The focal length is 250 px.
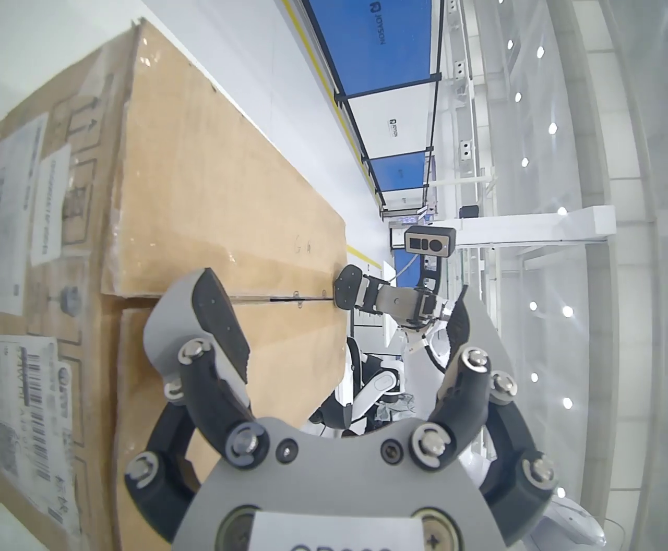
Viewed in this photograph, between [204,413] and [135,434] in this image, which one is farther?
[135,434]

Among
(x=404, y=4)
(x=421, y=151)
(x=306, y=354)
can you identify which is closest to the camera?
(x=306, y=354)

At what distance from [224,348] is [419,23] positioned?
9.516ft

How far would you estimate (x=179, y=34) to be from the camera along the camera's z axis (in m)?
0.94

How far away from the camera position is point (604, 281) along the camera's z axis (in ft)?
13.20

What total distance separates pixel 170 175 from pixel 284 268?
108 mm

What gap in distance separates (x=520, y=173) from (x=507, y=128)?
3.457 feet

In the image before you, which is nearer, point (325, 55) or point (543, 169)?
point (325, 55)

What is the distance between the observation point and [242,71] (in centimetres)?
133.0

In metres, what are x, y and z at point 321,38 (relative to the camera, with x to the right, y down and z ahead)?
(-0.167, -2.115, 2.112)

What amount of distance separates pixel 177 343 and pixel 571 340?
6544 mm

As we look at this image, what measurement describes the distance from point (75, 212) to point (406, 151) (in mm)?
4283

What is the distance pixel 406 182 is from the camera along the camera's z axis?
4672 millimetres

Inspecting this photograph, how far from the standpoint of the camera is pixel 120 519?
8.4 cm

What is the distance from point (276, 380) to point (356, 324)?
10.451 ft

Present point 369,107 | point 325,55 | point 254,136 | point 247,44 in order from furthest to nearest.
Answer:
point 369,107, point 325,55, point 247,44, point 254,136

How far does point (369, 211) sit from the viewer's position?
4.58m

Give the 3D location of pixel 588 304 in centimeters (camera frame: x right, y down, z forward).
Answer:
(455.9, 53.1, 429.4)

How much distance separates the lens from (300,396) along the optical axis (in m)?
0.23

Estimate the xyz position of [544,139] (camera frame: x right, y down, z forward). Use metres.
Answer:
(4.016, -2.707, 4.638)

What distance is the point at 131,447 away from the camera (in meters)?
0.09

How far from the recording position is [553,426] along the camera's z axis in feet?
15.92

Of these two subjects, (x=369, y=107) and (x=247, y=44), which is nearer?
(x=247, y=44)
